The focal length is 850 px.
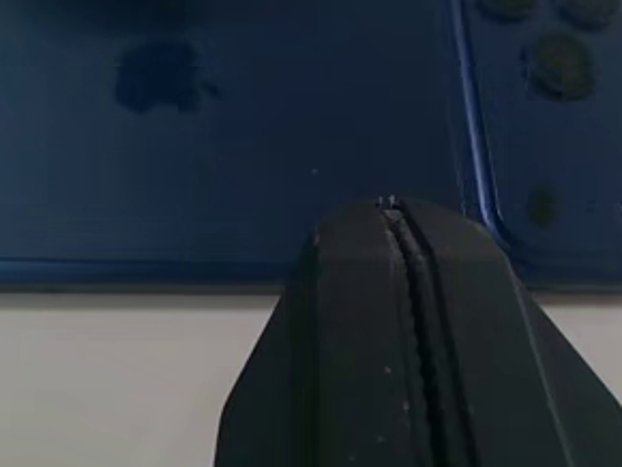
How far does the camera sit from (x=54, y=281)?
0.457 ft

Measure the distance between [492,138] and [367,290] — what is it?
0.098 meters

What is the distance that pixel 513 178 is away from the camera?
160 mm

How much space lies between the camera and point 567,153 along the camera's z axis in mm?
164

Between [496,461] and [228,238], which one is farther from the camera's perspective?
[228,238]

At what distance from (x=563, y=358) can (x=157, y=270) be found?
3.41 inches

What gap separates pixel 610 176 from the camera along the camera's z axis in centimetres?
16.4

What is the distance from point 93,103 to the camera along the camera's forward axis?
148mm

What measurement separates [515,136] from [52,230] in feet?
0.287

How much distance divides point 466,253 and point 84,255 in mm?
82

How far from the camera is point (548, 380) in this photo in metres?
0.066

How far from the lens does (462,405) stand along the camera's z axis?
6.3cm

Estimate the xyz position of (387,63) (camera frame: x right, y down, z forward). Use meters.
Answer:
(0.015, -0.033, 0.164)

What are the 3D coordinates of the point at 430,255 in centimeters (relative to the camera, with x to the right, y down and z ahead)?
(1.1, 0.2, 7.6)

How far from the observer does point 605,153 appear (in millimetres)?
166

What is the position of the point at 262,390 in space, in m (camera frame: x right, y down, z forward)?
(-0.004, 0.012, 0.067)

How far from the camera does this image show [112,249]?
0.463ft

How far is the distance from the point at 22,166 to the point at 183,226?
29 mm
